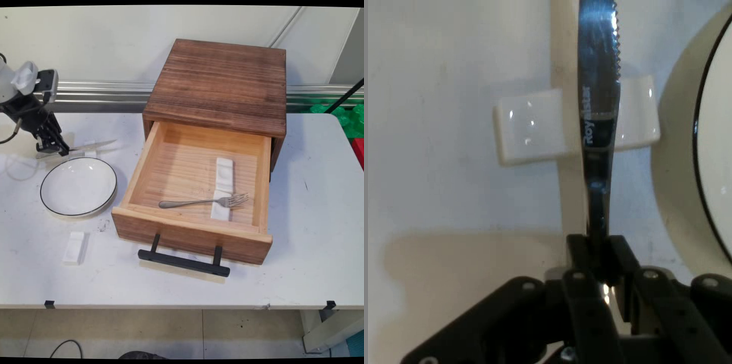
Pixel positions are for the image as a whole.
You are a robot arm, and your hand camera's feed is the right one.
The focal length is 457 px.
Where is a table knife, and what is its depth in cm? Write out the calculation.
Position in the image: (598, 91)
Edge pixels: (580, 125), (616, 125)
Size in pixels = 616 - 580 = 36 px
Physical size ≈ 1.2 cm
Depth = focal length × physical size / size in pixels = 457 × 1.2 / 36 = 15.2 cm
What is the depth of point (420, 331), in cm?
24.0
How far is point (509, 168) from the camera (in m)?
0.236
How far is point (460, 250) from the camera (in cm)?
23.9
